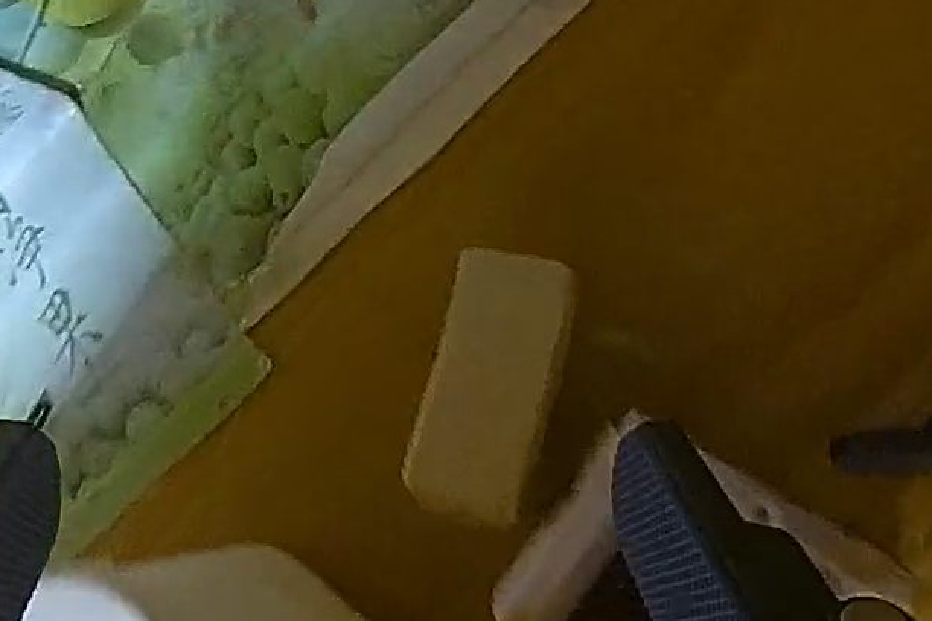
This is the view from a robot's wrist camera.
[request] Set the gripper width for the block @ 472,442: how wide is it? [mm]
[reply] The block @ 472,442 measures 27 mm across.
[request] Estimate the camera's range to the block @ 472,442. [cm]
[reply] The block @ 472,442 is at a depth of 18.9 cm.
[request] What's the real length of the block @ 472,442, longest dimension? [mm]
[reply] Based on the photo, the length of the block @ 472,442 is estimated at 59 mm.
